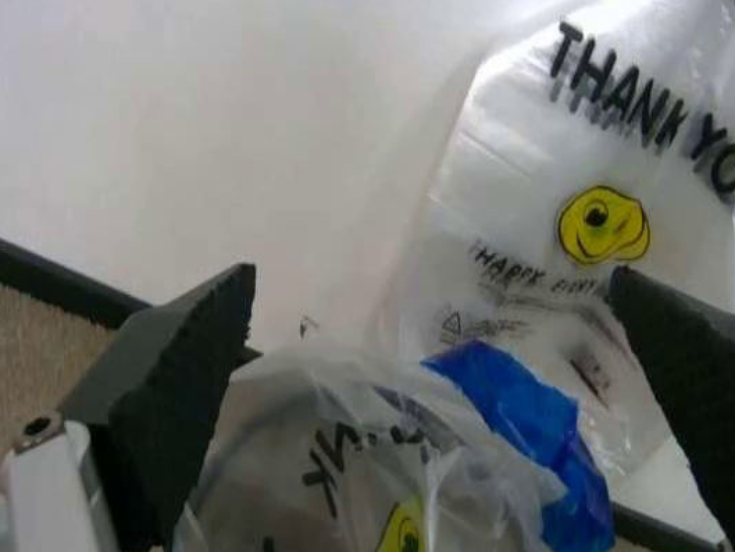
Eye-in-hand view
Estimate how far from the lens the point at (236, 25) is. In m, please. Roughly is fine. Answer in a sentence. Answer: The depth is 0.37 m.
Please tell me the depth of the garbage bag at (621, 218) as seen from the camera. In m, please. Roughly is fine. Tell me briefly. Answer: Somewhere near 0.38 m.
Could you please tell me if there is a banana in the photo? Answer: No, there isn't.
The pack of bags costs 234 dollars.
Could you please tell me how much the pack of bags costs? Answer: 234 dollars
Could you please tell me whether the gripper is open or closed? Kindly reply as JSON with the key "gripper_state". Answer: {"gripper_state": "open"}
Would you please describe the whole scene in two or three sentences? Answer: Two dark gripper fingers reach in from the left and right over a pale, smooth surface with a dark edge. Clear plastic bags with black lettering and yellow smiley faces lie in view, along with a crumpled, shiny blue item. A patch of brownish floor or carpet shows at the left.
